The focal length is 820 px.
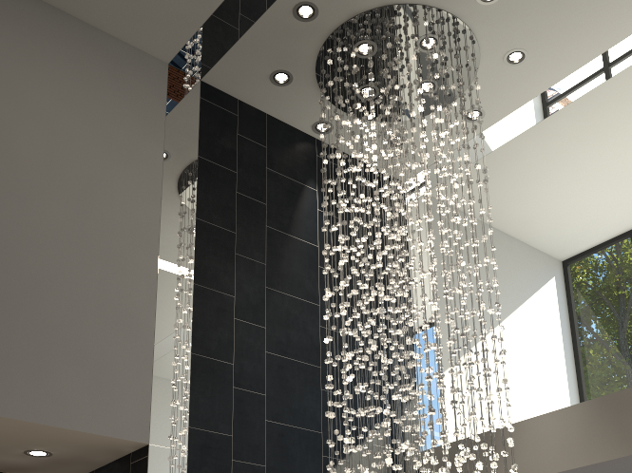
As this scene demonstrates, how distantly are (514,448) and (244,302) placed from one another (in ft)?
8.24

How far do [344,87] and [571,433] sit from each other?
3.36m

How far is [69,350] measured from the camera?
5252 millimetres

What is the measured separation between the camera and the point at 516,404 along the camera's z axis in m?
8.12

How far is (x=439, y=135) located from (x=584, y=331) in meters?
3.81

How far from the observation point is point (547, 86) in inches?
285

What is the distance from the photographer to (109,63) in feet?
21.4

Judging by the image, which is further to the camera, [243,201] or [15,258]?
[243,201]

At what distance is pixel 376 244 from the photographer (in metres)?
5.96

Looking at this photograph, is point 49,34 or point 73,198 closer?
point 73,198

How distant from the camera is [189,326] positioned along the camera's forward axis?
5.94 metres

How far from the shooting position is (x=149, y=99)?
6.62 metres

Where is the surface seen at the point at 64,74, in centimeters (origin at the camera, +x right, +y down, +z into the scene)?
(-179, -112, 619)

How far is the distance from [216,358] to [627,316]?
5005mm

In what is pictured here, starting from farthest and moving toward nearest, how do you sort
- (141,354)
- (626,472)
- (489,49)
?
(489,49) > (626,472) > (141,354)

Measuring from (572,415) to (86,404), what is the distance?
366 cm

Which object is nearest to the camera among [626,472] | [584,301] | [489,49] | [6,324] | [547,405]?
[6,324]

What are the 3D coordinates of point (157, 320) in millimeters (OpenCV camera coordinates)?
(-1120, 590, 5781)

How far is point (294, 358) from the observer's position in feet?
21.2

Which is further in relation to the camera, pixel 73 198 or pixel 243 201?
pixel 243 201

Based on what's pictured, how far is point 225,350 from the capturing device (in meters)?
6.06

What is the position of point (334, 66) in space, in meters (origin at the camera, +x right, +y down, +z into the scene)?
(0.14, -1.31, 6.97)

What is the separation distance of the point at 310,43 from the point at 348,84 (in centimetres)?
49
